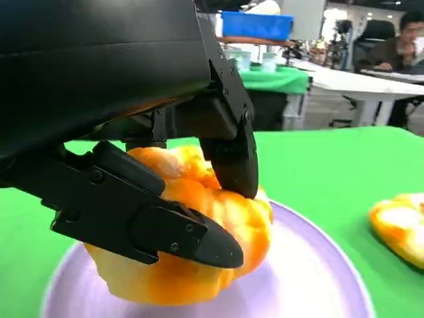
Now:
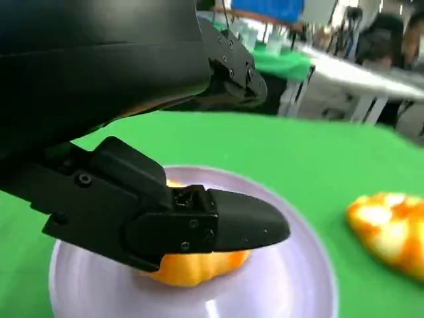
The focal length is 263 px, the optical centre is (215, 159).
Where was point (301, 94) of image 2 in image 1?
[303, 107]
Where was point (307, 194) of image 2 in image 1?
[322, 203]
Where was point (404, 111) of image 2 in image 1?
[413, 111]
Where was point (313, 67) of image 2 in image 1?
[310, 77]
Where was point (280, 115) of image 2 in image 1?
[286, 130]
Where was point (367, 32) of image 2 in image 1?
[360, 41]
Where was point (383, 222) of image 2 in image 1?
[412, 222]
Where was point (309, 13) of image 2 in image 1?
[299, 31]
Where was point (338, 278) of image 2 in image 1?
[372, 292]
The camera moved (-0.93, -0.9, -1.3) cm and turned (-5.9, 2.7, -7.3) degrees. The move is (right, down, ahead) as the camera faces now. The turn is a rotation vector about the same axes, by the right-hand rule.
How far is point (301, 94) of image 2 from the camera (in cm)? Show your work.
Same point in image 1: (303, 107)
Lens distortion: small
Corrected for the turn = (303, 107) rotated by (5.9, -2.7, 7.3) degrees = (299, 90)
Shift in y = 90 - 94 = -4 px, too small to triangulate
Depth by eye ~ 89.5 cm
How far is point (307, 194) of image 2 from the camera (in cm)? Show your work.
Same point in image 1: (322, 203)
Lens distortion: small
Corrected for the turn = (322, 203) rotated by (5.9, -2.7, 7.3) degrees = (302, 187)
Shift in y = 187 - 194 = -7 px, too small to triangulate
Depth by eye ~ 31.7 cm
